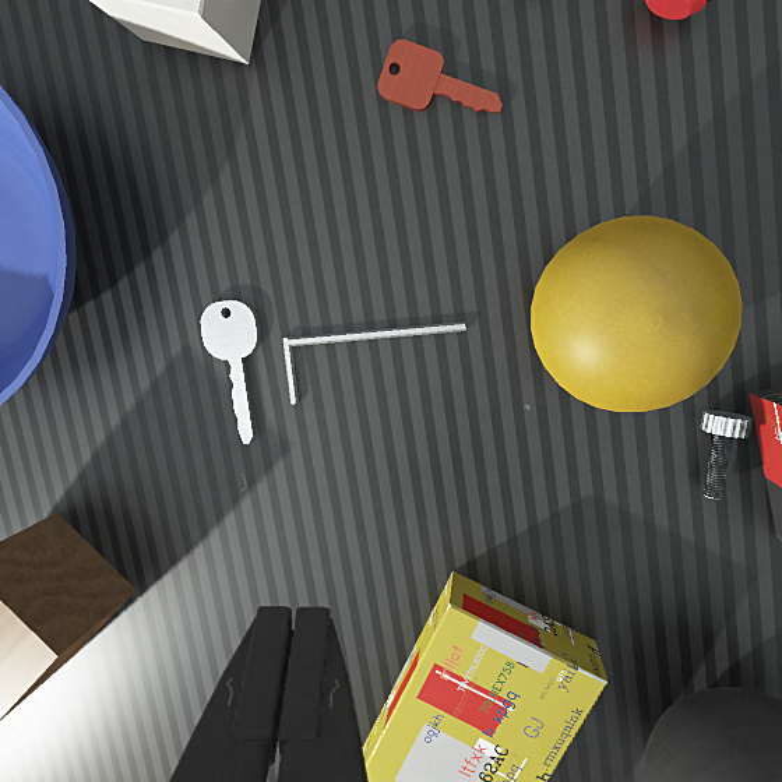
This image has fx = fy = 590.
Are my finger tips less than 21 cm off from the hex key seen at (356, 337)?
yes
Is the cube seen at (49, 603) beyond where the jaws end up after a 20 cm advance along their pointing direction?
no
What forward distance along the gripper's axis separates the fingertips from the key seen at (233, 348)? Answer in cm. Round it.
12 cm
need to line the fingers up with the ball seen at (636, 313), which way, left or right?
right
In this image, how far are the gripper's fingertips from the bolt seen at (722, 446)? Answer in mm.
150 mm
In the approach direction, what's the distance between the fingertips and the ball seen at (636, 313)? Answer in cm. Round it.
6 cm
